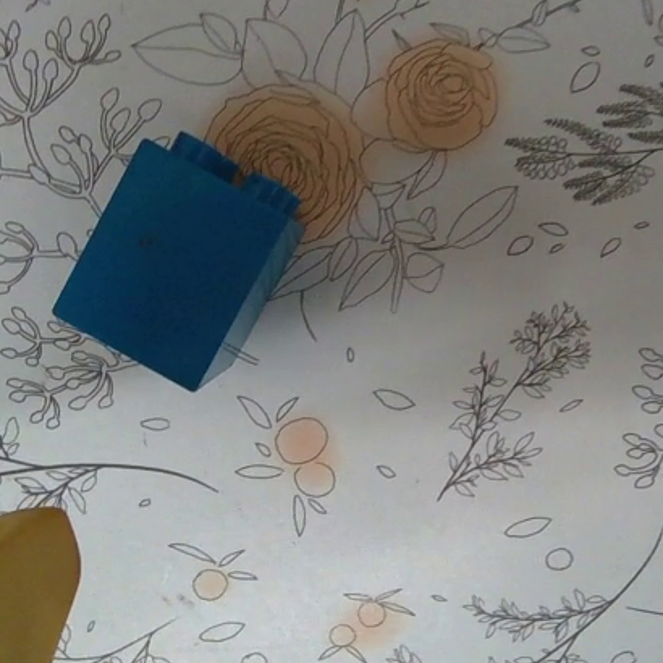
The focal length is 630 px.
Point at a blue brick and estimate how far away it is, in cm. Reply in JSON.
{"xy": [185, 256], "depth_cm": 11.9}
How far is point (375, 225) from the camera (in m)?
0.150
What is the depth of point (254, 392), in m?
0.152
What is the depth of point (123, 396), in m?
0.152
